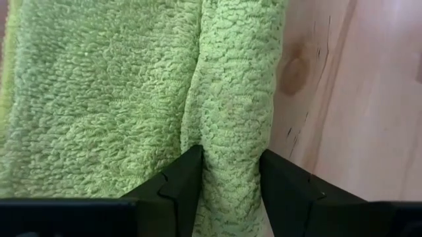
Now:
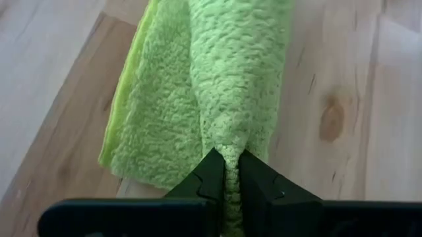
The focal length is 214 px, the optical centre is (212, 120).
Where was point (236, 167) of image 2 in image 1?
on the gripper
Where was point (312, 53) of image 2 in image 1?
out of view
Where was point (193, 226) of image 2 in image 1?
on the gripper
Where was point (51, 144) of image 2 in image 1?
out of view
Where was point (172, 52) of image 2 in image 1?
out of view
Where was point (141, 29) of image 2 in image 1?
out of view
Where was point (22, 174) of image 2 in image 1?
out of view
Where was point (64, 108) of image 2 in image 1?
out of view
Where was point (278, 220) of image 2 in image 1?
on the gripper
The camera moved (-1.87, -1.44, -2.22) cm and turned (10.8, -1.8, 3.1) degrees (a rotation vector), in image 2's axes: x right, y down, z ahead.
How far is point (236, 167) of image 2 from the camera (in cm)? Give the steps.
In image 1: it moves with the camera, so can't triangulate
Depth by eye ~ 8.8 cm
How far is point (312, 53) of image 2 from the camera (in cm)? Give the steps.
In image 1: out of view, so can't triangulate
Depth by eye ~ 14.0 cm
